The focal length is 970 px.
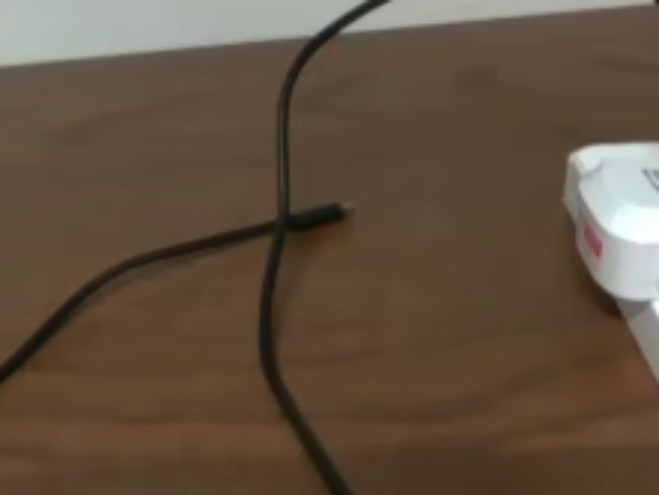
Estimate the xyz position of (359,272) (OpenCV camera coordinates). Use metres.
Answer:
(0.011, 0.010, 0.405)

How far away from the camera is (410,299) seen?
0.39m

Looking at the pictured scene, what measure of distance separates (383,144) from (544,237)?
0.349 feet

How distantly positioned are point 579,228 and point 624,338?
4.2 cm

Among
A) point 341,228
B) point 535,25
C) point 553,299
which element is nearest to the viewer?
point 553,299

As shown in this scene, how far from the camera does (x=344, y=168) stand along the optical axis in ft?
1.56

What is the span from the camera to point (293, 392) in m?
0.35

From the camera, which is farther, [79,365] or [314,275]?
[314,275]

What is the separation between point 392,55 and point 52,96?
20.4 centimetres

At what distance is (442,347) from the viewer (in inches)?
14.37

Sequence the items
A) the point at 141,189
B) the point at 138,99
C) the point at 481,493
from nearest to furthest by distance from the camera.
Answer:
the point at 481,493, the point at 141,189, the point at 138,99

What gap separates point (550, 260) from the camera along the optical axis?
405mm

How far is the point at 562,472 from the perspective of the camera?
12.44 inches

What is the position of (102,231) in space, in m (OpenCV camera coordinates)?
(-0.105, -0.008, 0.441)

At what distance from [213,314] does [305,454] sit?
0.275 ft

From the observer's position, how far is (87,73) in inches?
22.94

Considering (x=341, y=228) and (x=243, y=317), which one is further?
(x=341, y=228)

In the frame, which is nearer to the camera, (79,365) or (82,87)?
(79,365)

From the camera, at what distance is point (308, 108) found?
1.729ft

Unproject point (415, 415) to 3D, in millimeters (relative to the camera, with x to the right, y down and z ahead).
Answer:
(28, 56, 337)

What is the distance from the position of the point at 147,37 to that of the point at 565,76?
251 mm

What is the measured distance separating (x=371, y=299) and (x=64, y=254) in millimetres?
141

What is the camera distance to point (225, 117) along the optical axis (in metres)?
0.52
